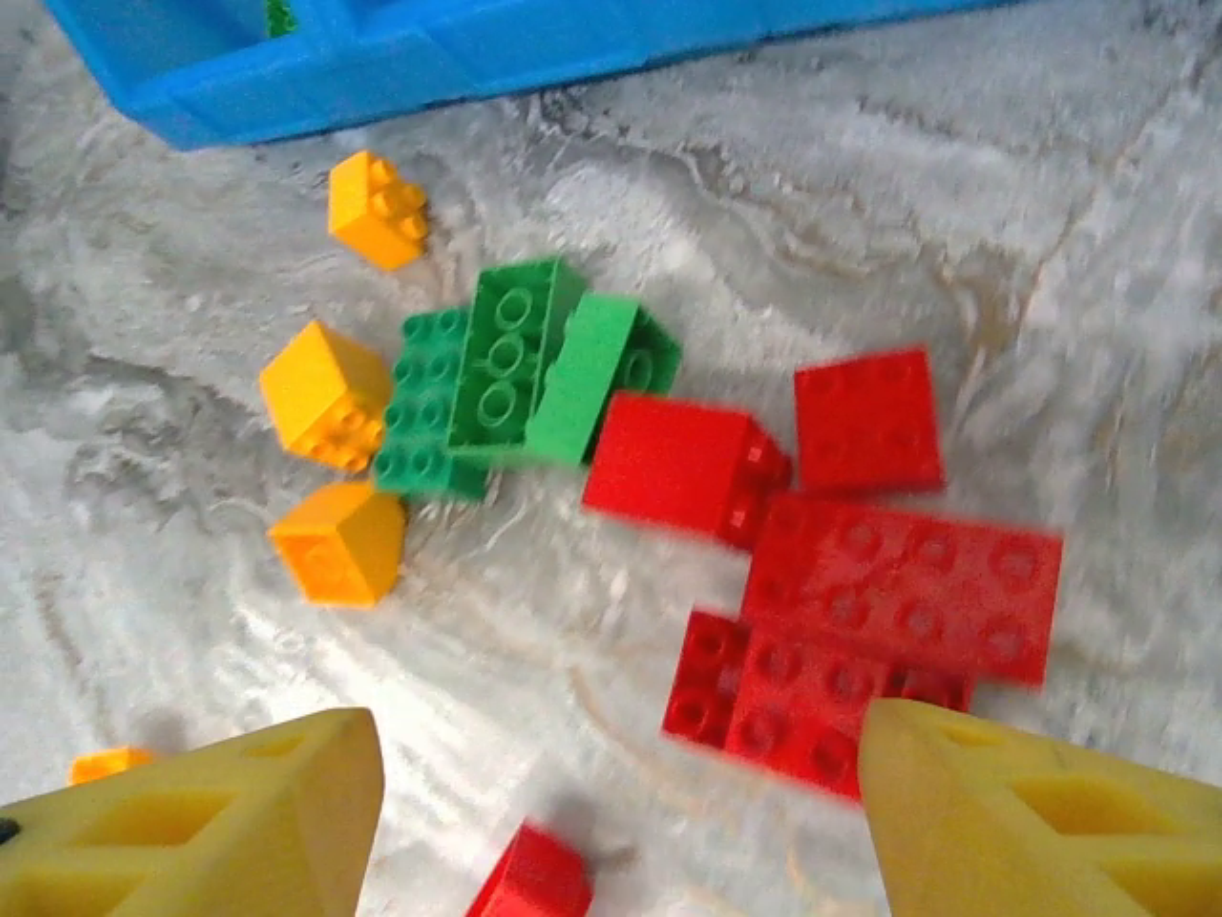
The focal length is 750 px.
Seen from the camera, the green studded plastic brick at (524, 304) lies at a depth of 239mm.
The red lego at (684, 467) is roughly 31mm across.
Depth comparison of the blue bin and the red lego at (684, 467): the farther is the blue bin.
The span of the red lego at (684, 467) along its longest direction is 47mm.
